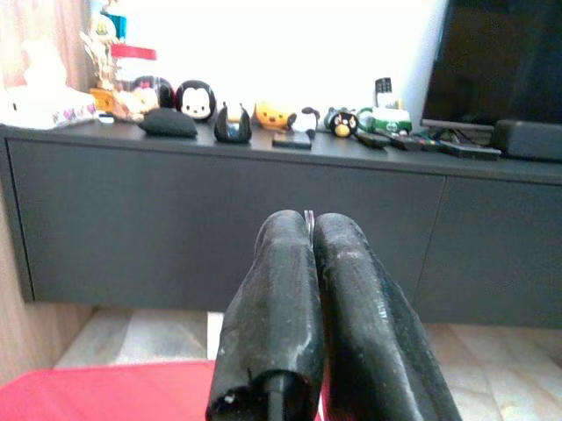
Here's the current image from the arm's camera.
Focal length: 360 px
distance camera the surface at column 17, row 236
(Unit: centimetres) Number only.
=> 63.2
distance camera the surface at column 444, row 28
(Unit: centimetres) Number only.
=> 86.0
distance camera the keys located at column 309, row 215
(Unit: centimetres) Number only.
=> 9.9
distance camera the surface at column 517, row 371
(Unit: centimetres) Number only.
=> 92.1
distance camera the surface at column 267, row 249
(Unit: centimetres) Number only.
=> 7.3
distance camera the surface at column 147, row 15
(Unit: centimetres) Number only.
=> 86.9
